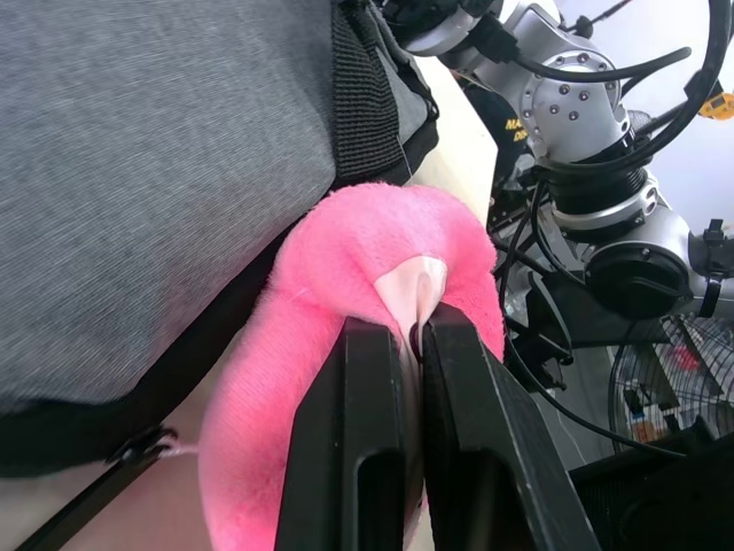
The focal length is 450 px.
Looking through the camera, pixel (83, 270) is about 8 centimeters away.
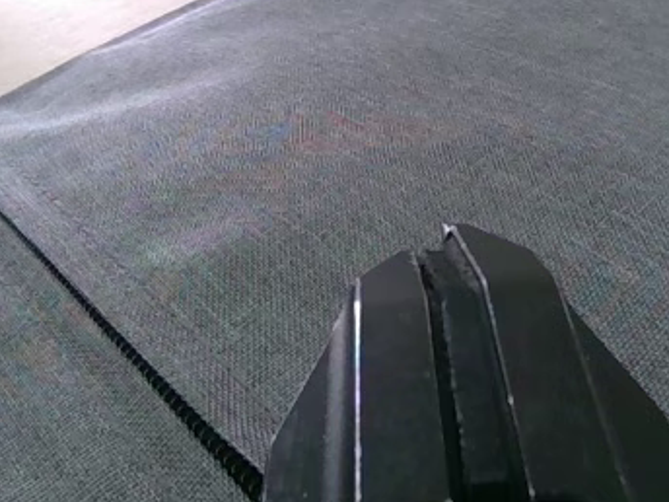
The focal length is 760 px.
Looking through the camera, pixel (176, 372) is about 12 centimeters away.
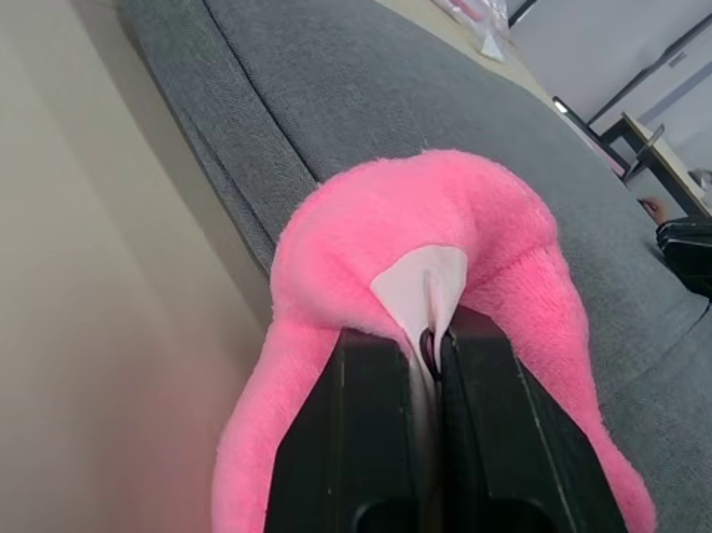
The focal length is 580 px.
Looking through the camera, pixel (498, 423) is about 6 centimeters away.
